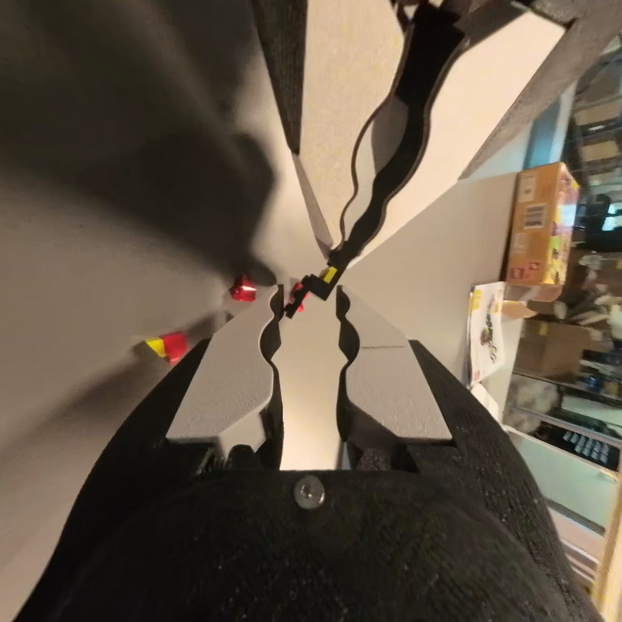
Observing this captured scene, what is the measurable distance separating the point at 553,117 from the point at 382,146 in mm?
542

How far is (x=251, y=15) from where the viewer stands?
0.126 meters

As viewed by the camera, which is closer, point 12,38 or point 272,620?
point 272,620

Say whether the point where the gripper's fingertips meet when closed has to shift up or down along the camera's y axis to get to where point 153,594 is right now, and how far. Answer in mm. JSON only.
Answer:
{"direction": "down", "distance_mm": 56}

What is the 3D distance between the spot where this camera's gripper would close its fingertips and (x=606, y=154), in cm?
471.3

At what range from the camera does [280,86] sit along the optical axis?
0.071 meters

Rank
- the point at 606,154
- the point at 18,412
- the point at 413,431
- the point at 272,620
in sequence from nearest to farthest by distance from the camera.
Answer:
the point at 272,620
the point at 413,431
the point at 18,412
the point at 606,154

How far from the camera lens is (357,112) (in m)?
0.077

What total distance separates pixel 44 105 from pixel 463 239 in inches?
13.30

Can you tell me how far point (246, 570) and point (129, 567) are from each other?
1.9 centimetres

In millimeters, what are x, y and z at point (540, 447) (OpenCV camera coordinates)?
(3182, 1895, 3612)

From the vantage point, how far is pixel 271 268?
153 millimetres

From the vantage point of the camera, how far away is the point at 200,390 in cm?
7.6

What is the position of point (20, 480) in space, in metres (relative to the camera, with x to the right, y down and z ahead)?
(-0.111, 0.065, 0.099)

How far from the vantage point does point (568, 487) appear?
3070mm

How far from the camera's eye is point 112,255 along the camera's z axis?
107mm

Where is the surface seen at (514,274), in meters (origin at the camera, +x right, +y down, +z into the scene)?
(0.295, -0.053, 0.378)

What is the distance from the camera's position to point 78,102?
9.5 centimetres

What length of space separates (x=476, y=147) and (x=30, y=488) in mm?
205

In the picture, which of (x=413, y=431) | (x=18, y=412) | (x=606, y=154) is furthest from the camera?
(x=606, y=154)

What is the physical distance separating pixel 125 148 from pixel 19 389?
0.100 meters

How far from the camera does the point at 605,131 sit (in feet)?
8.880

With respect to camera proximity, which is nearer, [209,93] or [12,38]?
[12,38]

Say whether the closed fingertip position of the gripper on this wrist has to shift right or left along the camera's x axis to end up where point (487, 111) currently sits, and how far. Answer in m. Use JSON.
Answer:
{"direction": "right", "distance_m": 0.053}

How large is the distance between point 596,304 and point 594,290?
0.128m

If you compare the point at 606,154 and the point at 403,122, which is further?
the point at 606,154

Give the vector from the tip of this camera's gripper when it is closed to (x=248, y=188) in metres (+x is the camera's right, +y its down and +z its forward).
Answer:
(-0.033, -0.051, -0.016)
